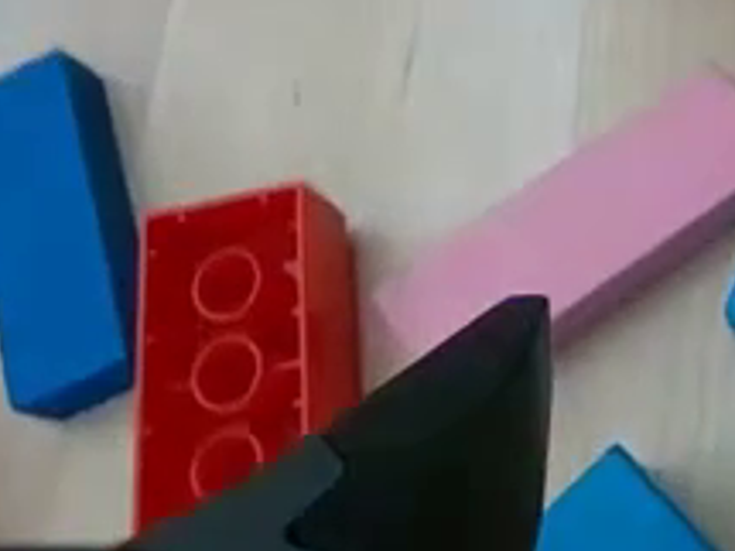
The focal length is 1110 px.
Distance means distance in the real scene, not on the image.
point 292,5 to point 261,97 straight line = 0.022 metres.
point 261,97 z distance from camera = 0.242 metres.
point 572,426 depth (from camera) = 0.197 metres.
